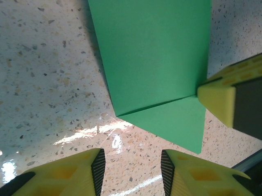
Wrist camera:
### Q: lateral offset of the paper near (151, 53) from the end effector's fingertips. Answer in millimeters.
Right: 13 millimeters.

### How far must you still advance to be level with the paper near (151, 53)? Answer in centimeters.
Approximately 5.7 centimeters.

